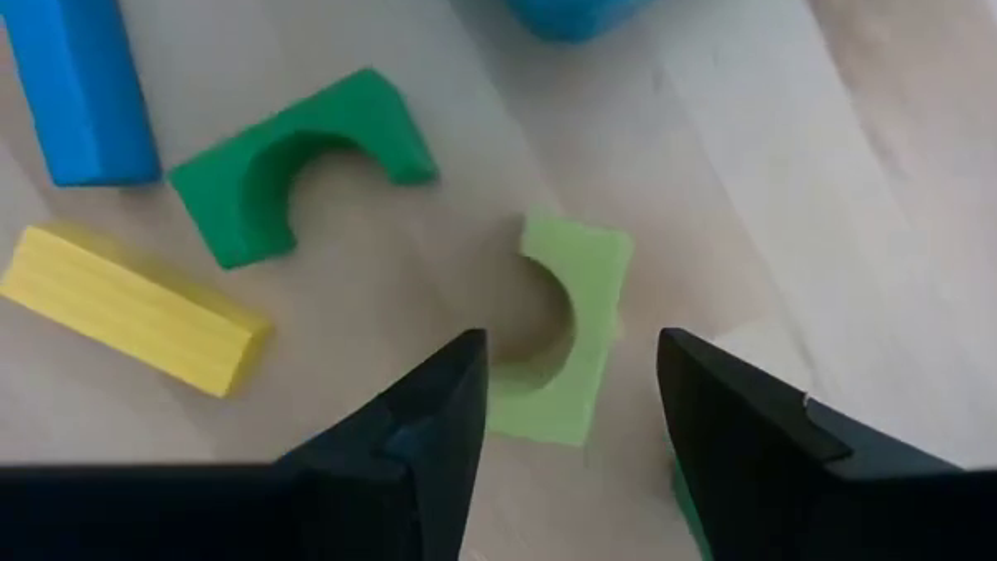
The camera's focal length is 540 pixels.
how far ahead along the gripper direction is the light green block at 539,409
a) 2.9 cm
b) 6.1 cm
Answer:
a
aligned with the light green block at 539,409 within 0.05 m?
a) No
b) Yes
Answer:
b
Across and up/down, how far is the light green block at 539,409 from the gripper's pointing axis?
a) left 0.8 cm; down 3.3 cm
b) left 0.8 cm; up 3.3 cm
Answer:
a
